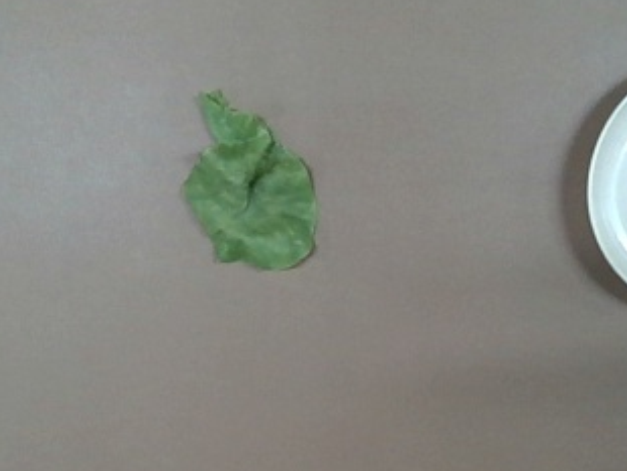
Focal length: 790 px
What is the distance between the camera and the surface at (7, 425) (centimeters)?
roughly 63.6cm

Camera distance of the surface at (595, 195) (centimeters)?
roughly 60.4cm

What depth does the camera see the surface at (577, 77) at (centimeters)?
roughly 62.3cm

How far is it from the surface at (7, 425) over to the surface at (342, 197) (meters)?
roughly 0.336m

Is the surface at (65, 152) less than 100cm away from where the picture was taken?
yes

